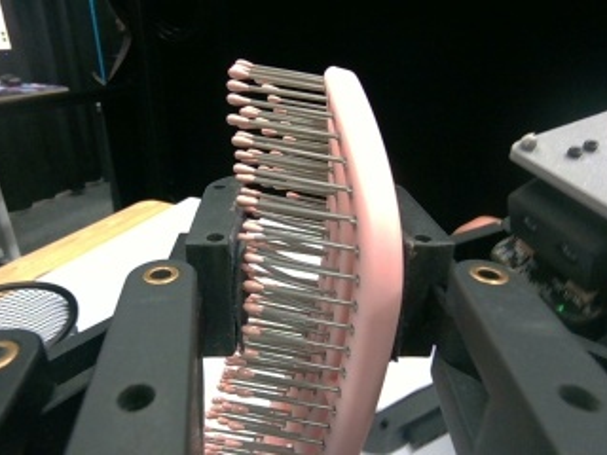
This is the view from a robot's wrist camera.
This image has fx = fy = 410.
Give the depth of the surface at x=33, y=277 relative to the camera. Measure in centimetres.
About 46.1 centimetres

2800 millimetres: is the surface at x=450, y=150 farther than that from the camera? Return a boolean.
False

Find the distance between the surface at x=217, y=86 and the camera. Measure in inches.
About 53.8 inches

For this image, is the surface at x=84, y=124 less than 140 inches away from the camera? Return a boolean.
True

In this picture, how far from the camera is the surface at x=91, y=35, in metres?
About 1.971 metres

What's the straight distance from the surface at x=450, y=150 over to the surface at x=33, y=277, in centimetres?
About 99.7 centimetres

